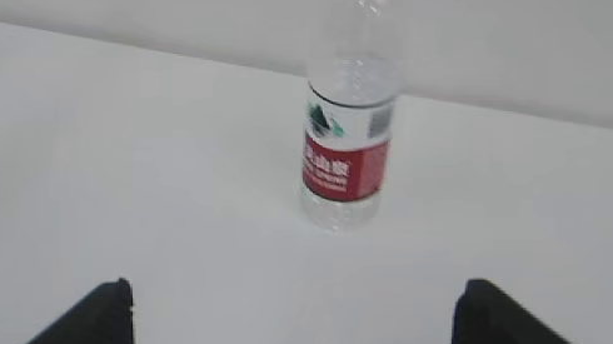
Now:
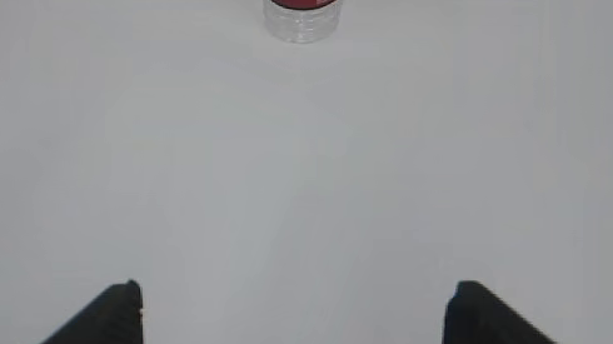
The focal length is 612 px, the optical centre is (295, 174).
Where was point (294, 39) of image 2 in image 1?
[332, 227]
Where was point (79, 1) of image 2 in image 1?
[112, 173]
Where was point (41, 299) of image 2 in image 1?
out of view
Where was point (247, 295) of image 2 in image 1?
out of view
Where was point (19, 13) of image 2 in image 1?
[50, 184]
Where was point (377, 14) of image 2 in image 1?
[419, 200]
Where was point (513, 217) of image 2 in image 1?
out of view
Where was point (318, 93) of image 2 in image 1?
[357, 294]
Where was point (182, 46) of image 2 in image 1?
[213, 230]
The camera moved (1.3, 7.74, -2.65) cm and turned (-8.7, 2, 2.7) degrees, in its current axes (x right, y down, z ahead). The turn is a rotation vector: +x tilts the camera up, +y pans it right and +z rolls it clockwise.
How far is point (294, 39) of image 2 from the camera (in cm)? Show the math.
In image 1: (332, 227)
Lens distortion: small
Corrected for the turn = (332, 227) rotated by (8.7, -2, -2.7) degrees = (311, 133)
Disparity in y = 133 - 39 = 94 px
Pixels from centre = 133 - 174 = -41 px
Depth = (focal length × move down - pixels from centre × move ahead) / disparity = (612 × 7.74 - (-41) × (-2.65)) / 94 = (4736.88 - 108.65) / 94 = 4628.23 / 94 = 49.2 cm
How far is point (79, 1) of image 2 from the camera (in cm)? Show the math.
In image 1: (112, 173)
Lens distortion: small
Corrected for the turn = (112, 173) rotated by (8.7, -2, -2.7) degrees = (84, 88)
Disparity in y = 88 - 1 = 87 px
Pixels from centre = 88 - 174 = -86 px
Depth = (focal length × move down - pixels from centre × move ahead) / disparity = (612 × 7.74 - (-86) × (-2.65)) / 87 = (4736.88 - 227.9) / 87 = 4508.98 / 87 = 51.8 cm
